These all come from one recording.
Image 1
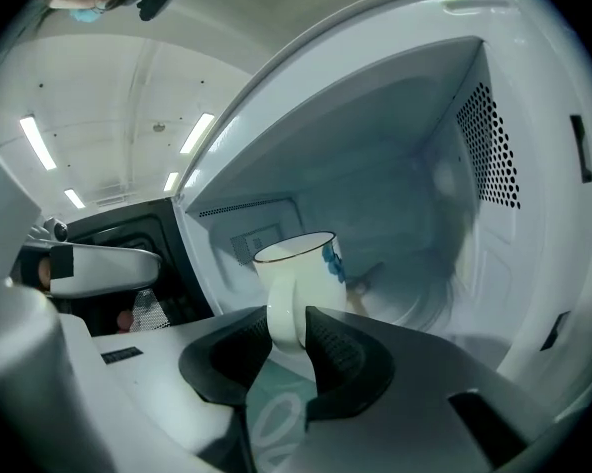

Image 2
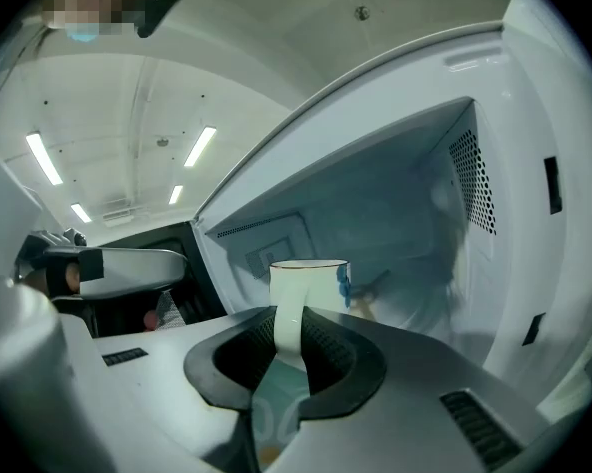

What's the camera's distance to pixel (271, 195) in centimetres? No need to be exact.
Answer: 12 cm.
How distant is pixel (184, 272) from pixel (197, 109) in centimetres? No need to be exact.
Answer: 353 cm.
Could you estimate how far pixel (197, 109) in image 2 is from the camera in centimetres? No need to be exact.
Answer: 199 cm.
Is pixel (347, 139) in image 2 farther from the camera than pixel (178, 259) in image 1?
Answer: No.
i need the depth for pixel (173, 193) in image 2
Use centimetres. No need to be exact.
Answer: 330 cm.
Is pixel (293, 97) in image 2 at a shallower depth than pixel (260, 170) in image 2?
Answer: No.
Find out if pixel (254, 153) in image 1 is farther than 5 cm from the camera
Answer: Yes.
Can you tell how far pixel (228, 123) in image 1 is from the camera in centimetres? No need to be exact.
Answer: 8 cm.
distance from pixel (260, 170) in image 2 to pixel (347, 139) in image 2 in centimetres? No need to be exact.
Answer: 6 cm.
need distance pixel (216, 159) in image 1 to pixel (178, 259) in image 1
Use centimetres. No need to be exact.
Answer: 16 cm.
